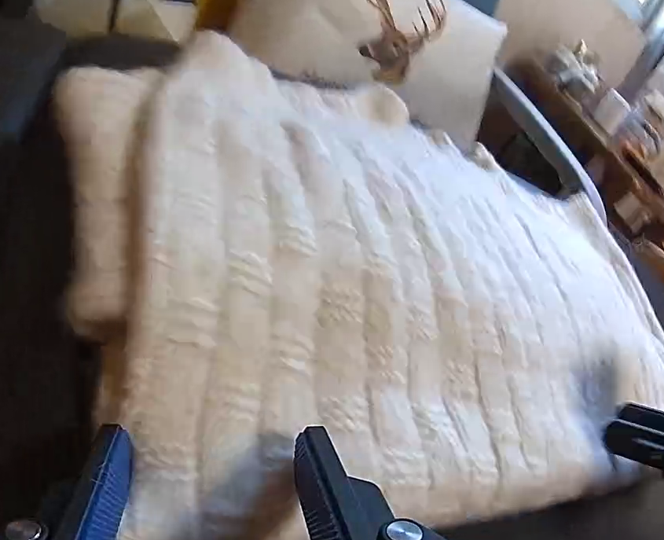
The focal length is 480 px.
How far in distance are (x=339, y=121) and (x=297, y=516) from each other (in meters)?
0.200

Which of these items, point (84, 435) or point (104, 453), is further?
point (84, 435)

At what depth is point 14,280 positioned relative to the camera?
0.447 feet

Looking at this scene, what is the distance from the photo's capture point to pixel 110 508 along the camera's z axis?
80mm

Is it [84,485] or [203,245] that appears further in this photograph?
[203,245]

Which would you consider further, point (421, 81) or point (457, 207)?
point (421, 81)

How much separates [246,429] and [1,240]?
0.379 ft

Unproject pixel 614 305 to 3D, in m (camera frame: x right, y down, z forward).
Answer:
(0.209, 0.020, 0.309)

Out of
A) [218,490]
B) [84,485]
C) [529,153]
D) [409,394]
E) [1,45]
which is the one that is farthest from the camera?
[529,153]

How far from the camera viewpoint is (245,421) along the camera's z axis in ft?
0.374

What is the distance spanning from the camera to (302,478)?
4.07 inches

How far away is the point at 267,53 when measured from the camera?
698mm

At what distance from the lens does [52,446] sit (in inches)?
4.31

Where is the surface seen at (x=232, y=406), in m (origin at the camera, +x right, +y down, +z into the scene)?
(-0.024, 0.034, 0.115)

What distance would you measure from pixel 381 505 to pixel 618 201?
130.8 centimetres

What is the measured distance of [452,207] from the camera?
0.238 m

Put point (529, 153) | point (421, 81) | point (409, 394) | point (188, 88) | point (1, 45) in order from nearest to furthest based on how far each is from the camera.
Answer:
point (409, 394)
point (188, 88)
point (1, 45)
point (421, 81)
point (529, 153)

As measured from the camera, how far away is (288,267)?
0.479 ft

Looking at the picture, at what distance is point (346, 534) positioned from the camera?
0.253 ft

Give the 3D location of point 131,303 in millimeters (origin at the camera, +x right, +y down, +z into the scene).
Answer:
(-52, 8, 117)

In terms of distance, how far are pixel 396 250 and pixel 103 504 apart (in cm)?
13.5

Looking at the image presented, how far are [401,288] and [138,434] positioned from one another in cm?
10.1
